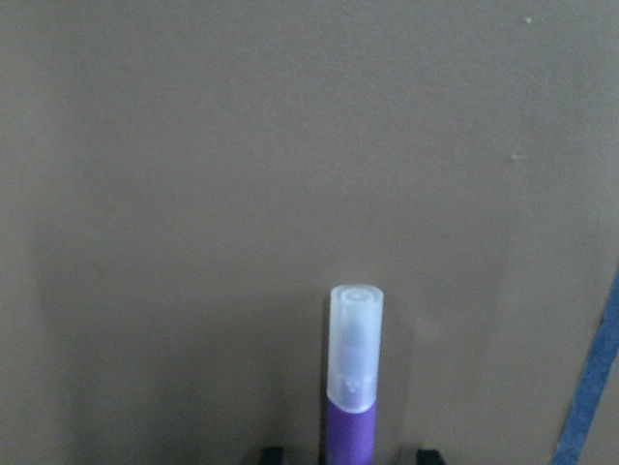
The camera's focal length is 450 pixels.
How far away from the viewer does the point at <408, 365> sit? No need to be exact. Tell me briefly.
Maybe 15 centimeters.
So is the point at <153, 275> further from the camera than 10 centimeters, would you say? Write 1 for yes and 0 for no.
1
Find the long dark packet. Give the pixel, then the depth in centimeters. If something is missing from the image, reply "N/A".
N/A
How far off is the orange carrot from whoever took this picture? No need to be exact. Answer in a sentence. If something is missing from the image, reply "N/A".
N/A
